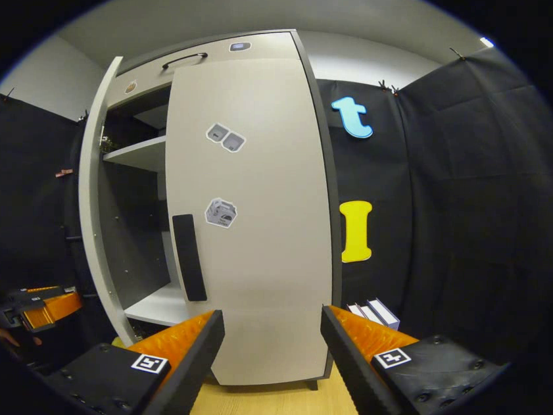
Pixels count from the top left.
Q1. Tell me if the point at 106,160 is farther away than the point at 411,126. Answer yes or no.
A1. No

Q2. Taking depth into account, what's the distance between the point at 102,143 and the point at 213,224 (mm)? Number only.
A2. 384

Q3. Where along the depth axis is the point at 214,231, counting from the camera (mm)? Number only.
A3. 304

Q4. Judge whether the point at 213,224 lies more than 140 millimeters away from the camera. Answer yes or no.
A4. Yes

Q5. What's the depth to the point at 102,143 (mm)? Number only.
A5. 352

